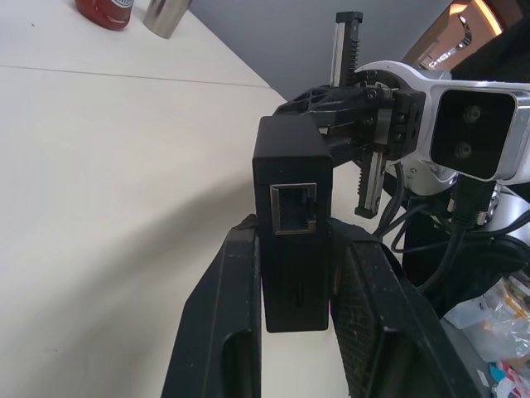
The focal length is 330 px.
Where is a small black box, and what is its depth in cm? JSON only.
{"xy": [291, 162], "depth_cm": 8.2}
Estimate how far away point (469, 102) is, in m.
0.152
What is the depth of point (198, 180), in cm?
29.4
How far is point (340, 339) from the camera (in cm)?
8.1
